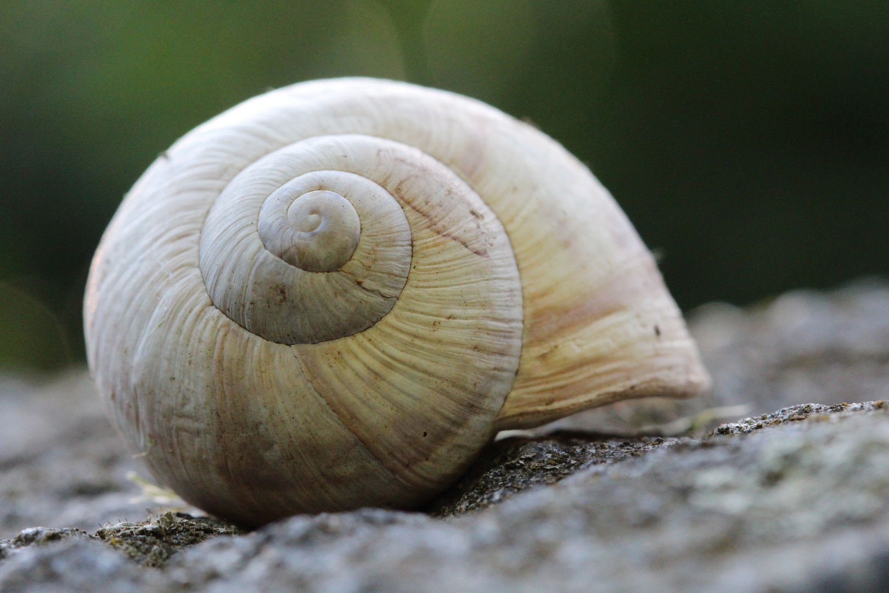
How wide does the hand have to open to take the empty snail shell located at column 365, row 301 in cm?
Answer:
3.7
depth of the empty snail shell located at column 365, row 301
(in cm)
Answer:
6.4
